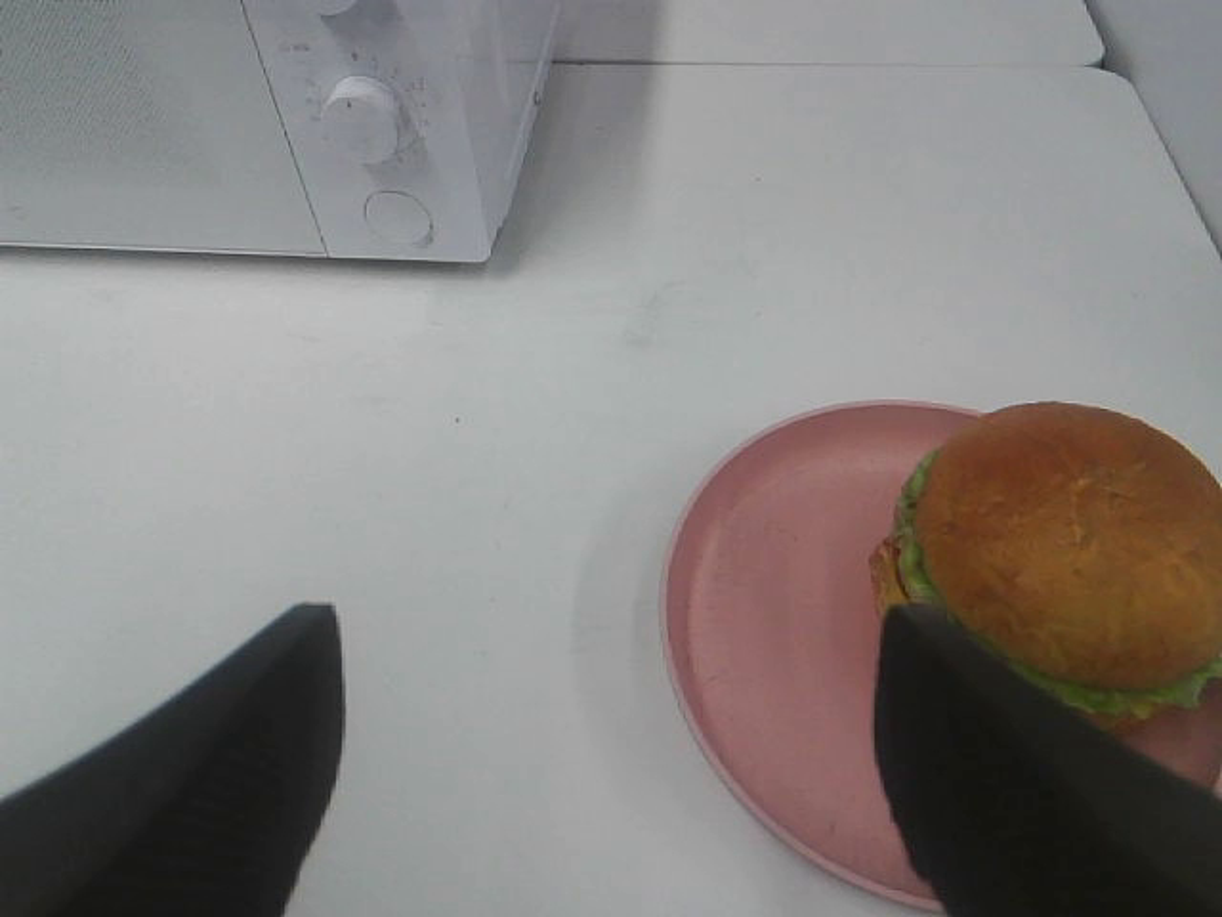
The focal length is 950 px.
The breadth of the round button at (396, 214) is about 3.5 cm.
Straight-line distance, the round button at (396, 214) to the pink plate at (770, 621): 28.8 cm.
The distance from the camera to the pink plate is 38.5 cm.
